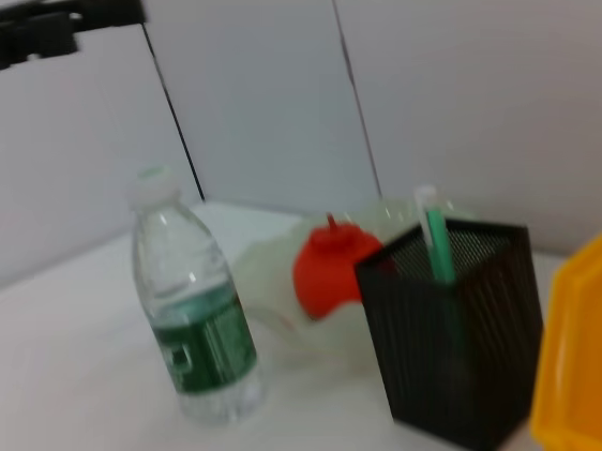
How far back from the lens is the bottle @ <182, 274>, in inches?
16.0
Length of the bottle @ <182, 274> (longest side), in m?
0.174
